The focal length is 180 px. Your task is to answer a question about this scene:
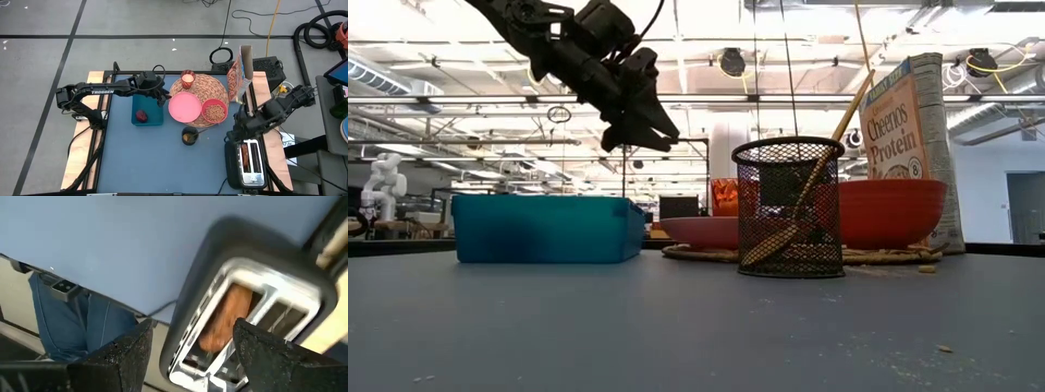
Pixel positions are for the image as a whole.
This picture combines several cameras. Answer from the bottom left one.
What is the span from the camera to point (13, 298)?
1785mm

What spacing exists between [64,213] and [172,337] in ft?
1.141

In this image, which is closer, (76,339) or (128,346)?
(128,346)

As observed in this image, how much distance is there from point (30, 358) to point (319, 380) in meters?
2.712

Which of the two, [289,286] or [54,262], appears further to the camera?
[54,262]

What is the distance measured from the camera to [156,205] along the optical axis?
0.316m

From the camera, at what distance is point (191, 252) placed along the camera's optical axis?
1.131 ft

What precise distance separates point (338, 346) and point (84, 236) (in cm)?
59.4

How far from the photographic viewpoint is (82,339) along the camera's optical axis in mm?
610

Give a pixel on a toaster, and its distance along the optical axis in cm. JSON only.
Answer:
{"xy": [217, 255], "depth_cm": 16.9}

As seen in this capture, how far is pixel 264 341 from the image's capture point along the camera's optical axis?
0.242 feet

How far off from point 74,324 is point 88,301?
11.2 centimetres

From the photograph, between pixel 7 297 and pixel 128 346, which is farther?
pixel 7 297

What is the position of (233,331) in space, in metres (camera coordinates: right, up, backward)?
(0.035, -0.021, -0.103)

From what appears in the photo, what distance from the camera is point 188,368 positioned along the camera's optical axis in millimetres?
252

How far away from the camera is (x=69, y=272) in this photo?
1.445ft

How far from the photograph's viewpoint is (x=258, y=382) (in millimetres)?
78

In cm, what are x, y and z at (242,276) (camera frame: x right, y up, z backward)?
(6.4, 1.7, -16.6)
